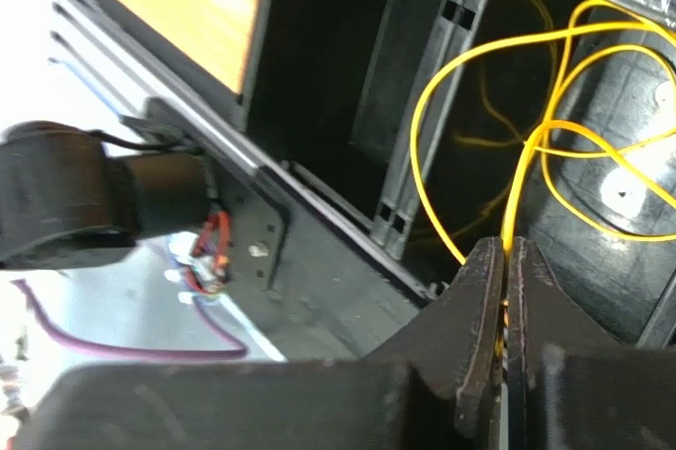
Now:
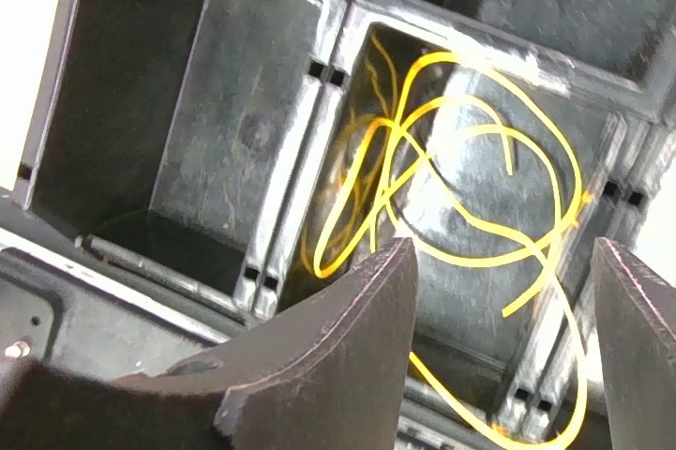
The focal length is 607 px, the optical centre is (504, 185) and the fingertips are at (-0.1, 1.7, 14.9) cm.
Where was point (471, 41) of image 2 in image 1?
out of view
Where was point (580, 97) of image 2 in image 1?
out of view
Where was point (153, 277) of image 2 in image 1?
[336, 204]
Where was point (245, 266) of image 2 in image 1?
[381, 204]
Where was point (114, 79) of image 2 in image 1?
[311, 20]
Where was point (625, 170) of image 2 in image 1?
out of view
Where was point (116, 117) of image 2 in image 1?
[316, 57]
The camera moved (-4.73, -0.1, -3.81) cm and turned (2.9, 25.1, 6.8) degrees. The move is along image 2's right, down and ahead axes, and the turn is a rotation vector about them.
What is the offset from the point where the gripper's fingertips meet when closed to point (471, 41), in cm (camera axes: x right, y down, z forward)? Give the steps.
Same point in image 1: out of view, so can't triangulate
Depth by eye: about 21.5 cm
Right of the camera = (x - centre x) * depth / focal length = (471 - 504) * 21.5 / 607 = -1.2 cm
Down from the camera = (y - centre y) * depth / focal length = (41 - 185) * 21.5 / 607 = -5.1 cm
Offset = (right, down, depth) - fingertips = (-1.2, -5.1, 21.5) - (-0.1, 1.7, 14.9) = (-1.1, -6.8, 6.6) cm
Between the fingers? no
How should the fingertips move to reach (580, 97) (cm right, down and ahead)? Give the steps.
Same point in image 1: out of view, so can't triangulate
Depth by eye: about 21.7 cm
Right of the camera = (x - centre x) * depth / focal length = (580 - 504) * 21.7 / 607 = 2.7 cm
Down from the camera = (y - centre y) * depth / focal length = (97 - 185) * 21.7 / 607 = -3.1 cm
Offset = (right, down, depth) - fingertips = (2.7, -3.1, 21.7) - (-0.1, 1.7, 14.9) = (2.8, -4.8, 6.8) cm
Between the fingers? no
